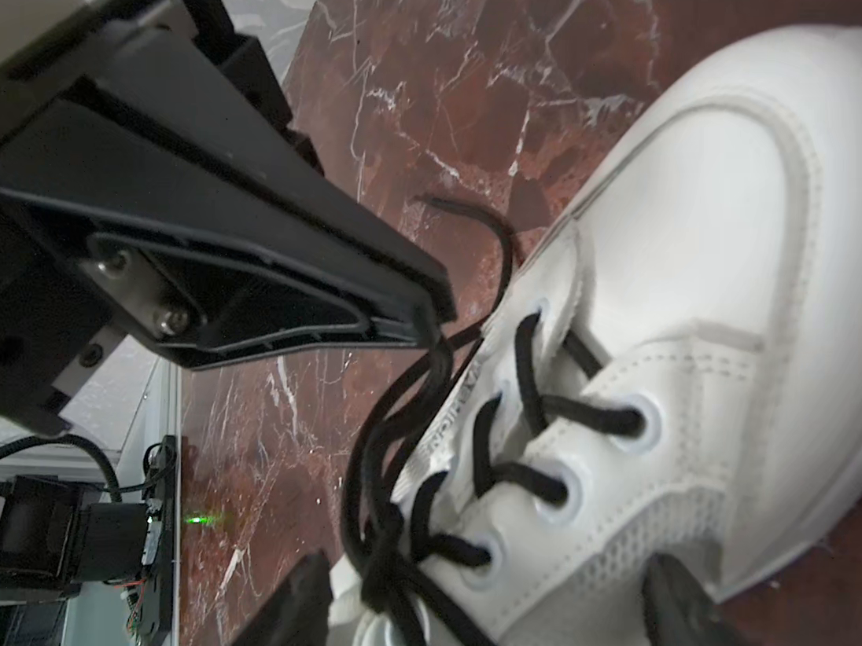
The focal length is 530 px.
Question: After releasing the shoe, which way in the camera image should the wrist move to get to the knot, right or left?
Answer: left

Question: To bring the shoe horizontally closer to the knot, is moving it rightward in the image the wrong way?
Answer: yes

